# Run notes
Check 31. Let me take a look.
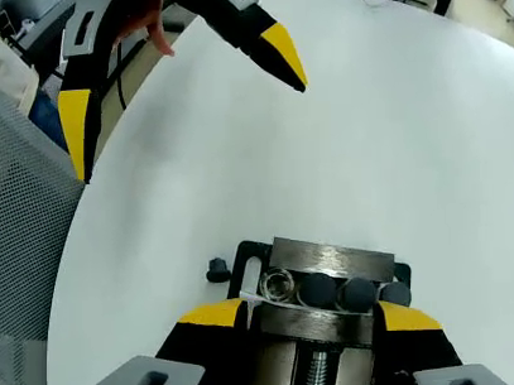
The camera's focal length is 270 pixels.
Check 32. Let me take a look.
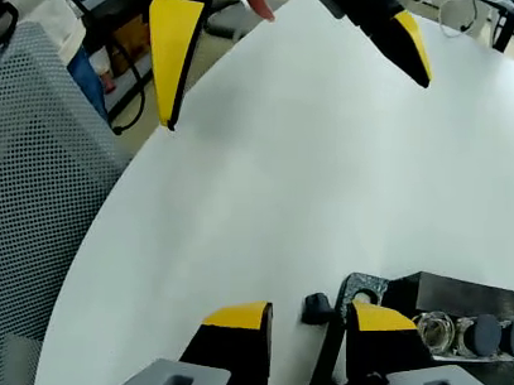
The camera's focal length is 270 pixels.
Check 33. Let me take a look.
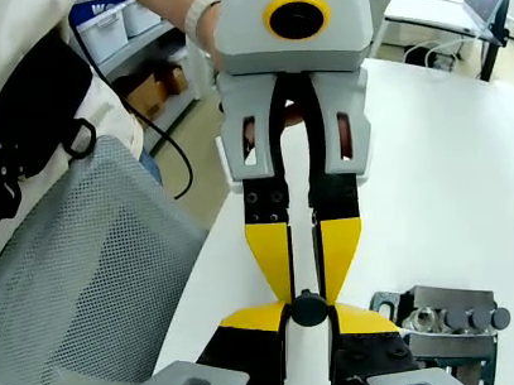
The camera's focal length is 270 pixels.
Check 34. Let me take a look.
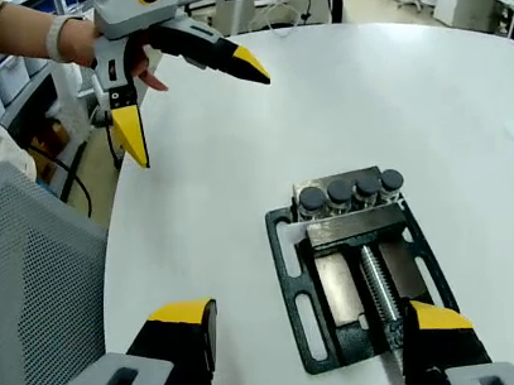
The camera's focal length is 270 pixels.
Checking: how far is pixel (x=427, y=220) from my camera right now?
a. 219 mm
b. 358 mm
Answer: a.
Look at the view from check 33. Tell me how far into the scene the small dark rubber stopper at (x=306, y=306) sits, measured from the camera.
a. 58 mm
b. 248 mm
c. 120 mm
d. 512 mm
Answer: c.
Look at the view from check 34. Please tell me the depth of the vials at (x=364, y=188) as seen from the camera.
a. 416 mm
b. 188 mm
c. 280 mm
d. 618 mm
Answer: b.
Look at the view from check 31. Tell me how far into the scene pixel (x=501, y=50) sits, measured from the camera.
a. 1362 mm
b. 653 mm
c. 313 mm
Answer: c.
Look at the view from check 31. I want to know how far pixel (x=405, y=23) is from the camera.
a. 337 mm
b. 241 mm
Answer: a.
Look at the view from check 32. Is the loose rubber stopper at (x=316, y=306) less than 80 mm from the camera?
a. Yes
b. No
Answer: b.
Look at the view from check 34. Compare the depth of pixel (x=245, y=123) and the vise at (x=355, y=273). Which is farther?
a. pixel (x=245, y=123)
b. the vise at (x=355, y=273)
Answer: a.
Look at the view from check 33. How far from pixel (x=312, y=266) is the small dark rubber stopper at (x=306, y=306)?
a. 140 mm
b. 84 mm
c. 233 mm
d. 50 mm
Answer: a.
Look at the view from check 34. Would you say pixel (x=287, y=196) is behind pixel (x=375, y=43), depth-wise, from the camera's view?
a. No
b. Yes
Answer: a.
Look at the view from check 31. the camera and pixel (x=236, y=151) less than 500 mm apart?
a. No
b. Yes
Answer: b.
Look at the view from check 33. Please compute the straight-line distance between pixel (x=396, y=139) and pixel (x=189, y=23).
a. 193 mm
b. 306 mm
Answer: b.
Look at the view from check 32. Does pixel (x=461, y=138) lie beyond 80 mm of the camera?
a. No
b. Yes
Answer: b.
